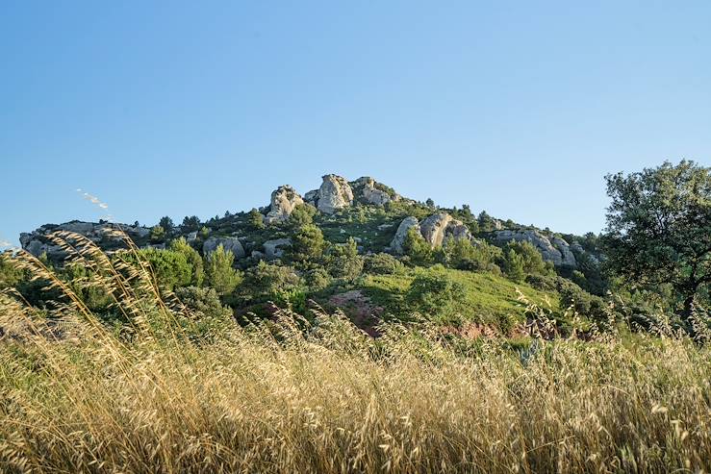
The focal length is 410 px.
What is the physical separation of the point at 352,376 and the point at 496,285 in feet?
103

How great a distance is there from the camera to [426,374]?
174 inches

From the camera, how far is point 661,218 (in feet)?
53.5

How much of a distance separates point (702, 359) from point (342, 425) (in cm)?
368

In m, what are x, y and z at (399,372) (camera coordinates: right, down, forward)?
(0.44, 1.34, 4.02)

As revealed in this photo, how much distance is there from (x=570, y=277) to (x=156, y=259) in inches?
1872

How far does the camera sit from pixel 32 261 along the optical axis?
4102 mm

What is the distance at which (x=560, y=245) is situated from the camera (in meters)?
62.0

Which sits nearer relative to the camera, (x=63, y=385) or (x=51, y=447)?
(x=51, y=447)

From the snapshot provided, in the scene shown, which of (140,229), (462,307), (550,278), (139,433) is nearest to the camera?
(139,433)

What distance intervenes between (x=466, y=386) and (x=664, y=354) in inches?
90.6

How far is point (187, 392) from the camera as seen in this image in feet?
11.8

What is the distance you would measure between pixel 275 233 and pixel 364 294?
42.6 m

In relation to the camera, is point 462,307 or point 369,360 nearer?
point 369,360

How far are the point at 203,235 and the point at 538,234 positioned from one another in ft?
174

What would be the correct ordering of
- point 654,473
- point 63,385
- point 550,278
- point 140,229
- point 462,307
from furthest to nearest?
point 140,229
point 550,278
point 462,307
point 63,385
point 654,473

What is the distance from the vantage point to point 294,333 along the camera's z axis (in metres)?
6.06

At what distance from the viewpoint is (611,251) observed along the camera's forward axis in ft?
55.5

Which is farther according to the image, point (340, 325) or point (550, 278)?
point (550, 278)

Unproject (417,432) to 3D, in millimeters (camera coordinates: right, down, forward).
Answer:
(458, 1454, 3023)

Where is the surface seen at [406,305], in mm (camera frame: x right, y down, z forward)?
(2723, 3647, 21688)

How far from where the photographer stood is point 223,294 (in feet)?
108

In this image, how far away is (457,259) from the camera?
44406mm
